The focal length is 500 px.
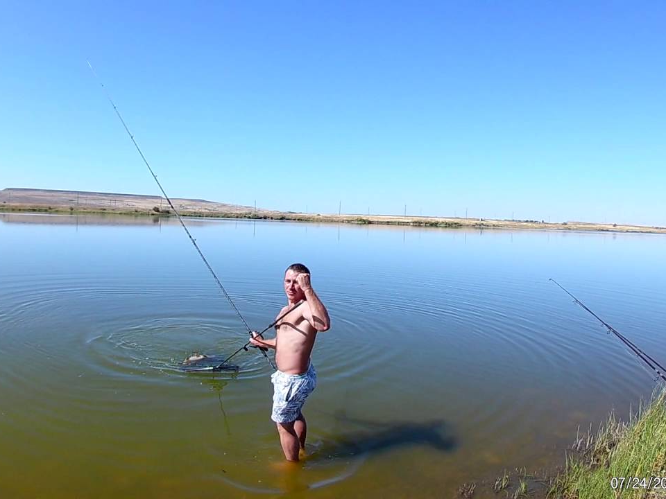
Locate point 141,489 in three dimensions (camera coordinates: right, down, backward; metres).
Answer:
(-1.98, 2.50, -5.19)

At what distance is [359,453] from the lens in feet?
20.8

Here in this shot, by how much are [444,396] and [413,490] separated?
3112 millimetres

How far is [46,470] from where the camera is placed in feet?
17.6

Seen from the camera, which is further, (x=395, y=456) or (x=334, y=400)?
(x=334, y=400)

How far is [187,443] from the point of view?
6279mm

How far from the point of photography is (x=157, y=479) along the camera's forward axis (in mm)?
5422

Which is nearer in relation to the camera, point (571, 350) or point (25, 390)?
point (25, 390)

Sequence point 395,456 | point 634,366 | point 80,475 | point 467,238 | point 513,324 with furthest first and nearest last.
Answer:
1. point 467,238
2. point 513,324
3. point 634,366
4. point 395,456
5. point 80,475

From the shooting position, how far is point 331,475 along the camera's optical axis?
575 cm

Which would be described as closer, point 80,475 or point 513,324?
point 80,475

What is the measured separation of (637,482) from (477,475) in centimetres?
164

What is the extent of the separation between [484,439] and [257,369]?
4112mm

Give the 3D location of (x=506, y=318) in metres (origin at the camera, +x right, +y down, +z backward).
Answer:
(5.07, 2.04, -14.90)

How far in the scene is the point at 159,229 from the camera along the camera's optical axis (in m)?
50.3

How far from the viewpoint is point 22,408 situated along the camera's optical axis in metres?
6.86

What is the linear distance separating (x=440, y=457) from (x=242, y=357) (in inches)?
181

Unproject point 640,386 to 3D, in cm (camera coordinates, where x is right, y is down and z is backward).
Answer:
(592, 264, -982)

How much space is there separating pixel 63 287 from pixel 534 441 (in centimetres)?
1419

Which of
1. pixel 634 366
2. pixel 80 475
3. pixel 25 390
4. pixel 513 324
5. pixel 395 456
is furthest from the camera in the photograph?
pixel 513 324

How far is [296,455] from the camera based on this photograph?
19.5 ft

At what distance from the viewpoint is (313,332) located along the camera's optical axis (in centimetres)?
573

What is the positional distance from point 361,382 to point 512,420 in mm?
2556
